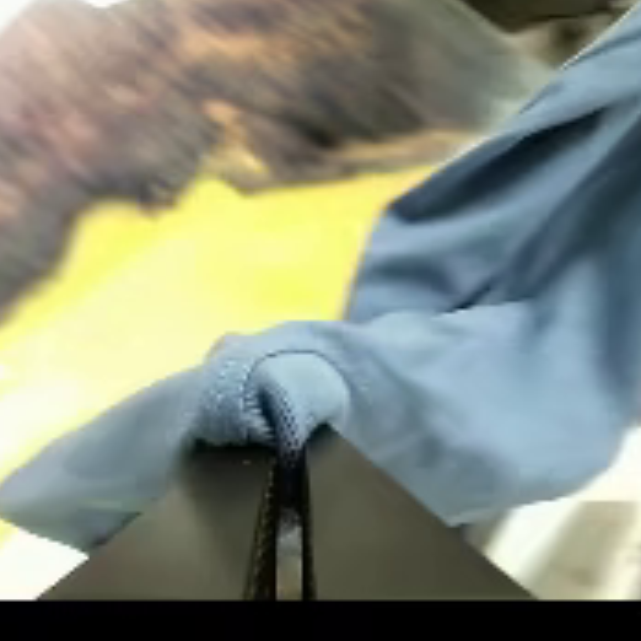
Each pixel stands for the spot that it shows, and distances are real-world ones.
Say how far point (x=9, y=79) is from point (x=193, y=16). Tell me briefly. roughly 25.1 cm
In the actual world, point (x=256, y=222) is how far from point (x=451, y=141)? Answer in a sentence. My estimate is 31.1 cm.
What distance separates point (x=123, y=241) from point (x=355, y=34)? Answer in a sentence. My estimate is 47.5 cm.
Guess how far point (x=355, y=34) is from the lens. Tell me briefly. Looks like 112.8 cm.
